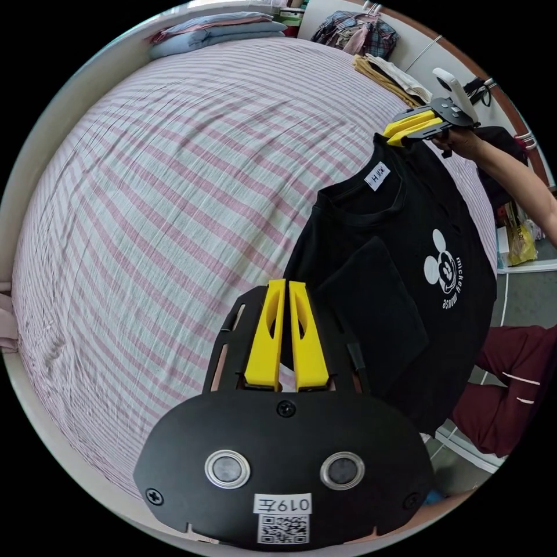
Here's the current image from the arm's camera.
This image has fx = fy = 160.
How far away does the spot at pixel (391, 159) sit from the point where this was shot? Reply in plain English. Depth: 211 mm.
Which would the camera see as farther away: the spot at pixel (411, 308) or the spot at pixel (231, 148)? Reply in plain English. The spot at pixel (411, 308), by depth.
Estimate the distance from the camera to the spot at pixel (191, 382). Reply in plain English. The spot at pixel (191, 382) sits about 180 mm away.
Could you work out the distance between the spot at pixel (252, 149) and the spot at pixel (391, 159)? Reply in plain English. 253 mm
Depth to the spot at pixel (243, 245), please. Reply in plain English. The camera is 192 mm from the spot at pixel (243, 245).
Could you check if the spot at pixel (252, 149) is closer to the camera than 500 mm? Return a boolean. True
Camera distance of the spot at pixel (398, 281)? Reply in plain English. I'd estimate 213 mm.
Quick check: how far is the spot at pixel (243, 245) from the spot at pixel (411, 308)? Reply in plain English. About 276 mm.
